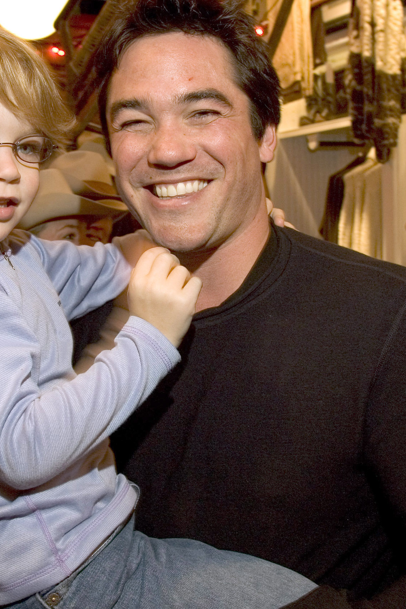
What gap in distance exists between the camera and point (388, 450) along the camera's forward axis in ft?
3.93

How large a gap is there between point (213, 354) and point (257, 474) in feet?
0.85

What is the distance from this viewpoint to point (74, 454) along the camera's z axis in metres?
1.06

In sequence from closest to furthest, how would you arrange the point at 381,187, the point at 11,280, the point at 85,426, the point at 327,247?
the point at 85,426 → the point at 11,280 → the point at 327,247 → the point at 381,187

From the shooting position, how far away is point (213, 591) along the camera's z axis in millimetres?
1176

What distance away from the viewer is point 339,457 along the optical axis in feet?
4.15

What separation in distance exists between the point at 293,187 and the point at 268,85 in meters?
4.16

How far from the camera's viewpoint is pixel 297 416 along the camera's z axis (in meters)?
1.29

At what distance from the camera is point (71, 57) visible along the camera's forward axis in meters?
3.72

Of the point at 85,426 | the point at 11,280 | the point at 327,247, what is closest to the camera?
the point at 85,426

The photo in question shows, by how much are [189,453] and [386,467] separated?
0.37m

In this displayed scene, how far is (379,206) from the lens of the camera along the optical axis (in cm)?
454

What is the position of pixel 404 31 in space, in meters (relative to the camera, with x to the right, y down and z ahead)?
(1.21, -1.64, 4.32)

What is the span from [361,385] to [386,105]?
3.18m

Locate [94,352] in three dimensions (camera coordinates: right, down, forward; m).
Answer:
(-0.26, 0.11, 1.64)

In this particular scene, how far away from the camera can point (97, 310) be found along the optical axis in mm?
1692

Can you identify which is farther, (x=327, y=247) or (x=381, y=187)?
(x=381, y=187)

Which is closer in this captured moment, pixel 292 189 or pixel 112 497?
pixel 112 497

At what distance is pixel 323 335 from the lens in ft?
4.35

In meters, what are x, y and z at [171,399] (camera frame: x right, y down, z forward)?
(-0.07, 0.19, 1.43)

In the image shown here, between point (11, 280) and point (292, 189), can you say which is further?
point (292, 189)

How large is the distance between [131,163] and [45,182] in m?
1.23

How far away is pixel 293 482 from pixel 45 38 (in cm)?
442
